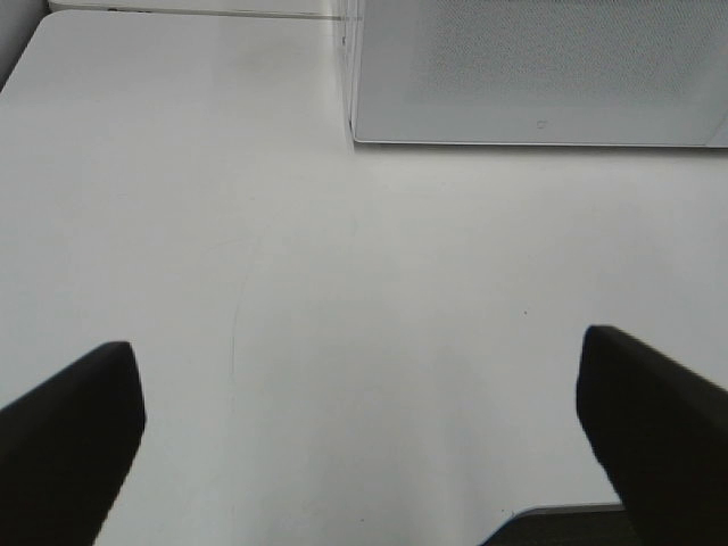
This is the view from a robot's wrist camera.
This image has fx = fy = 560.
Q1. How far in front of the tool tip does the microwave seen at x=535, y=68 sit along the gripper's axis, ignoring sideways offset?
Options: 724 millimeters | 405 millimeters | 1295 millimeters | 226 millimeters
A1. 405 millimeters

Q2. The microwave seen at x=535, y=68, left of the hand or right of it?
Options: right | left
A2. right

